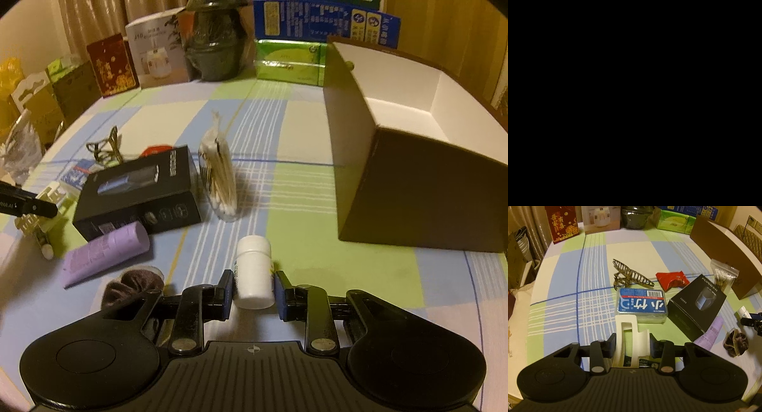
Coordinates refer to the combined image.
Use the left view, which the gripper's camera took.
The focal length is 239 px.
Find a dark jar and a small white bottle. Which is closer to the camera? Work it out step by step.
Dark jar: pixel (216, 54), depth ≈ 39.5 cm
Small white bottle: pixel (254, 253), depth ≈ 14.1 cm
Compare the depths: 14.1 < 39.5
Closer: small white bottle
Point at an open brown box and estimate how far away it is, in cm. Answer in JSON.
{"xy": [413, 190], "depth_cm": 14.0}
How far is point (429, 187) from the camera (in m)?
0.134
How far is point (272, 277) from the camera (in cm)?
13.6
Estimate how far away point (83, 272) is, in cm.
18.3
